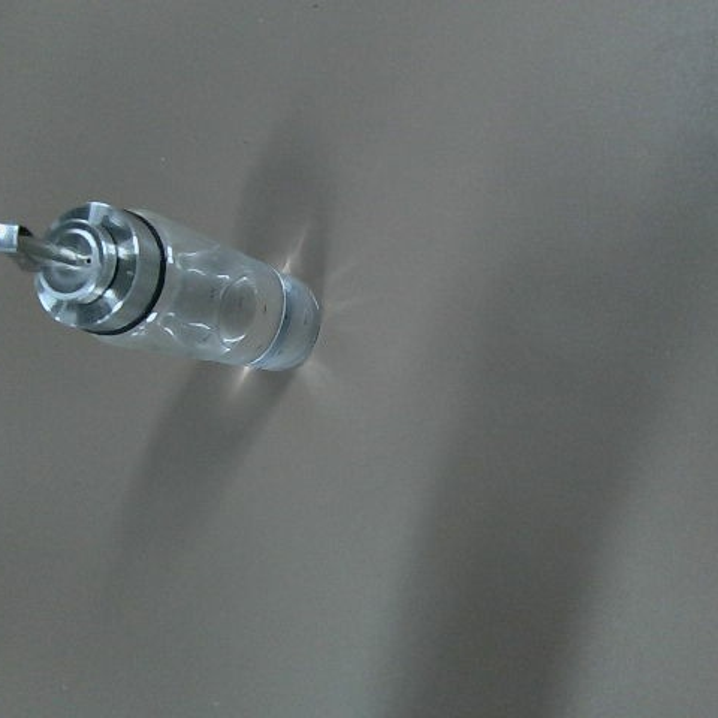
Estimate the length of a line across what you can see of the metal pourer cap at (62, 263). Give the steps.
Actual span ≈ 4.6 cm
Edge pixels: (37, 294), (110, 207)
Span in pixels = √((110 - 37)² + (294 - 207)²) = 114 px
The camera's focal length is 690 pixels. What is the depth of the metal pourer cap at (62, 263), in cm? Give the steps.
Distance = focal length × actual span / span in pixels = 690 × 4.6 / 114 = 27.8 cm
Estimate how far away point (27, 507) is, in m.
0.476
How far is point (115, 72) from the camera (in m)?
0.481
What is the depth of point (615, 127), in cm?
37.8
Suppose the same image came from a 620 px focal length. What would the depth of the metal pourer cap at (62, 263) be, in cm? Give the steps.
Distance = focal length × actual span / span in pixels = 620 × 4.6 / 114 = 25.0 cm
